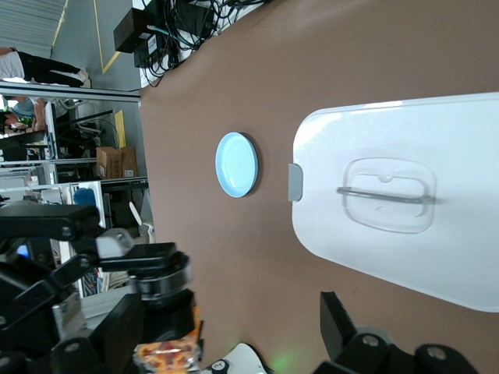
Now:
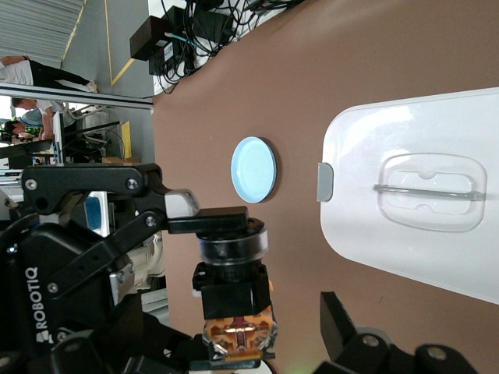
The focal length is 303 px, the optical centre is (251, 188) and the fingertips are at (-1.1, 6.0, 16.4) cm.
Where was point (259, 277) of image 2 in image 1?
[185, 306]
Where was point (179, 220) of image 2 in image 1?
[110, 260]
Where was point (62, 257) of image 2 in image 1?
[10, 292]
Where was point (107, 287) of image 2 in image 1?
[50, 317]
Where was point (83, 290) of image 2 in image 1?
[30, 320]
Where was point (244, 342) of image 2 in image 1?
[172, 361]
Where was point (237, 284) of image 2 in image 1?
[163, 315]
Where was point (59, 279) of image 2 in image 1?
[7, 313]
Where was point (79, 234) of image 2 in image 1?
[26, 269]
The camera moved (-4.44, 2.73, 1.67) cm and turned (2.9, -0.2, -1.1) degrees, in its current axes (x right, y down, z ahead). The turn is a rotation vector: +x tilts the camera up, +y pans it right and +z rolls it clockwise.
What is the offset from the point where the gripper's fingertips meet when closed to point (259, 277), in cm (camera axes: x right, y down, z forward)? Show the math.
Same point in image 1: (185, 306)
Lens distortion: small
Corrected for the turn = (185, 306) rotated by (-2.9, 0.2, 1.1) degrees = (182, 323)
Disparity in x = 182 - 259 = -77 px
Pixels from centre = 182 - 251 = -69 px
Depth = (focal length · move right - pixels from centre · move ahead) / disparity = (303 · (-4.44) - (-69) · 1.67) / (-77) = (-1345.32 - (-115.23)) / (-77) = -1230.09 / (-77) = 16.0 cm
Right of the camera = (x - centre x) · depth / focal length = (259 - 251) · 16.0 / 303 = 0.4 cm
Down from the camera = (y - centre y) · depth / focal length = (277 - 188) · 16.0 / 303 = 4.7 cm
From the fingertips = (right, down, depth) - fingertips = (0.4, 4.7, 16.0) - (-1.1, 6.0, 16.4) = (1.5, -1.3, -0.4) cm
Between the fingers? maybe
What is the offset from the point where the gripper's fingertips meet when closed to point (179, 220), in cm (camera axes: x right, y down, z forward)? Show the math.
Same point in image 1: (110, 260)
Lens distortion: small
Corrected for the turn = (110, 260) rotated by (-2.9, 0.2, 1.1) degrees = (108, 274)
Disparity in x = 108 - 179 = -71 px
Pixels from centre = 108 - 251 = -143 px
Depth = (focal length · move right - pixels from centre · move ahead) / disparity = (303 · (-4.44) - (-143) · 1.67) / (-71) = (-1345.32 - (-238.81)) / (-71) = -1106.51 / (-71) = 15.6 cm
Right of the camera = (x - centre x) · depth / focal length = (179 - 251) · 15.6 / 303 = -3.7 cm
Down from the camera = (y - centre y) · depth / focal length = (220 - 188) · 15.6 / 303 = 1.6 cm
From the fingertips = (right, down, depth) - fingertips = (-3.7, 1.6, 15.6) - (-1.1, 6.0, 16.4) = (-2.6, -4.4, -0.8) cm
Between the fingers? no
